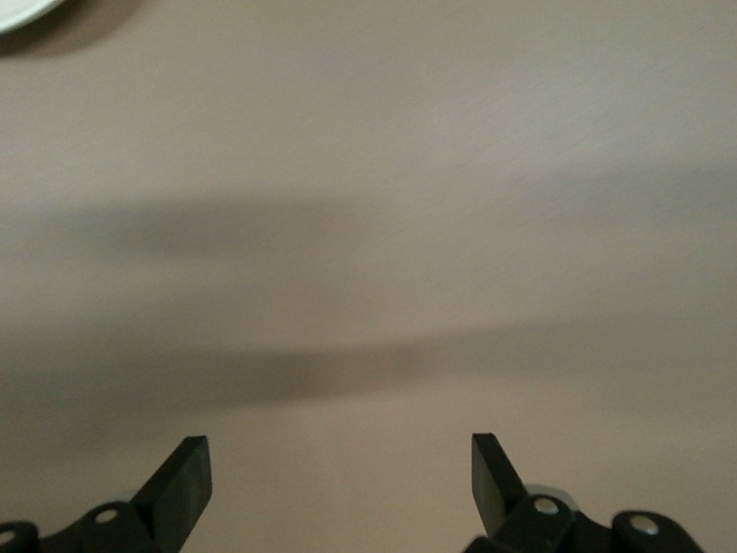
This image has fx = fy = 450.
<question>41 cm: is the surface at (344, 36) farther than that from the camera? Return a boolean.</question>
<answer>False</answer>
